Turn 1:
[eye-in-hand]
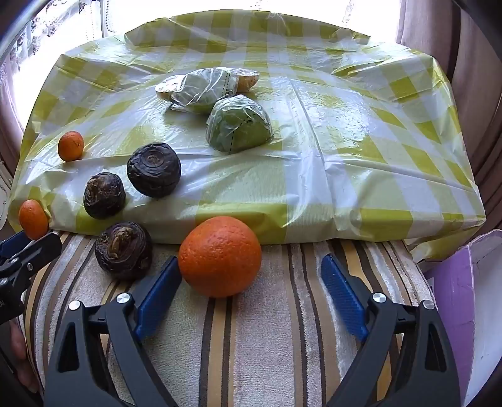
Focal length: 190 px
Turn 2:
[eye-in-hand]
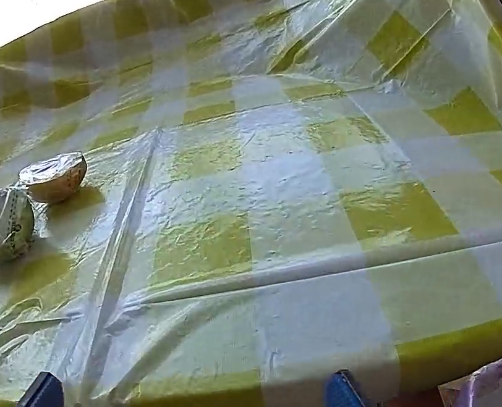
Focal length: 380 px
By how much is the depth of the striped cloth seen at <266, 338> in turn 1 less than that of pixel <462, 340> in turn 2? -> 5.9 centimeters
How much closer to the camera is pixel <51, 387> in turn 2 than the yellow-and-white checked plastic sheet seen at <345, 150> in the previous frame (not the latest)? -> 7.2 centimeters
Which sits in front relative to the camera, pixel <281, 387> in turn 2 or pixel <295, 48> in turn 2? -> Pixel <281, 387> in turn 2
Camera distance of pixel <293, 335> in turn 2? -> About 15.4 centimeters
